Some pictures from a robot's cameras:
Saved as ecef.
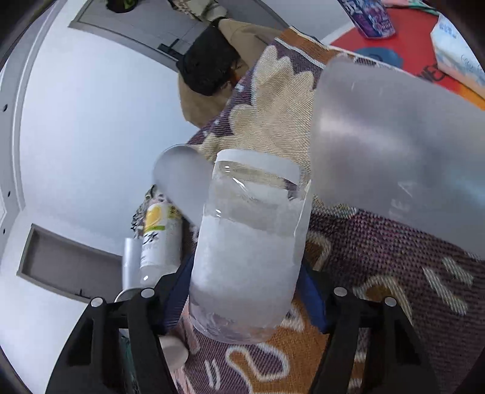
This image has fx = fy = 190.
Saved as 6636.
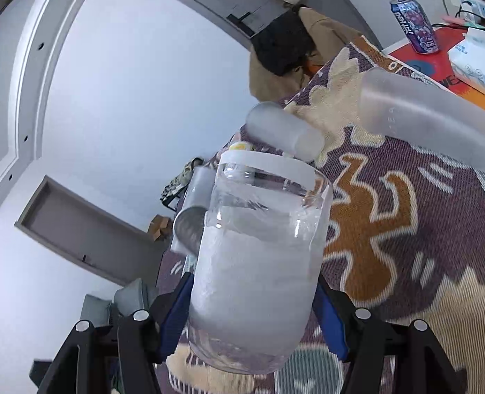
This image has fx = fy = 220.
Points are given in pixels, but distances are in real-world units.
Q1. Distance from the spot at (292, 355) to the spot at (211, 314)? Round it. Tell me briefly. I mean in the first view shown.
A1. Somewhere around 0.08 meters.

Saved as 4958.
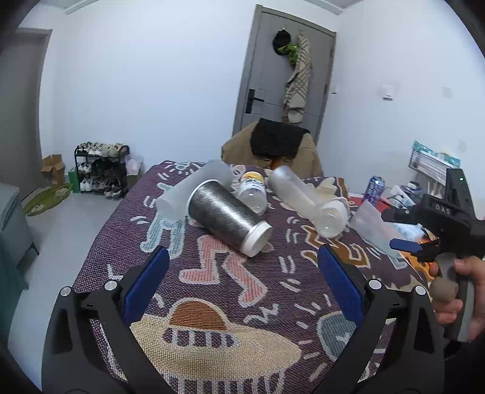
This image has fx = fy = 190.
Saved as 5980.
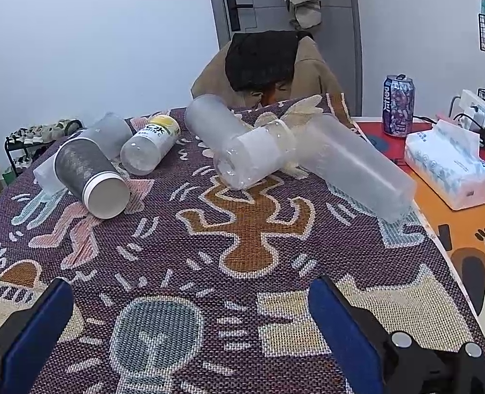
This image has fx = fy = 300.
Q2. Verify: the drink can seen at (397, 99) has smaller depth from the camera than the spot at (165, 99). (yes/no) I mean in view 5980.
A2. Yes.

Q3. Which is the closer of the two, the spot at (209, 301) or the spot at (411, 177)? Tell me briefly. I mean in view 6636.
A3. The spot at (209, 301) is closest.

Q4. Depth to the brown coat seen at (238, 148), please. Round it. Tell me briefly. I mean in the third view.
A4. About 1.08 meters.

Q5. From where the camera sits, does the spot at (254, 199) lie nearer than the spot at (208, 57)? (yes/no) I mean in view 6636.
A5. Yes.

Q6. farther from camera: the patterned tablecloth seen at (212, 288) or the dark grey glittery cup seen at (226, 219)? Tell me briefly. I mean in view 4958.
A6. The dark grey glittery cup.

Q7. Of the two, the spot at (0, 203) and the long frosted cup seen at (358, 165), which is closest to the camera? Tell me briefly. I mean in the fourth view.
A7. The long frosted cup seen at (358, 165) sits closer.

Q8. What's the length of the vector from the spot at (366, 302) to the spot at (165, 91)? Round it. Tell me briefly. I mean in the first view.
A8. It's about 1.59 meters.

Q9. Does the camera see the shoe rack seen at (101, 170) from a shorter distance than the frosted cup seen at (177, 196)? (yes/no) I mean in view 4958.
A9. No.

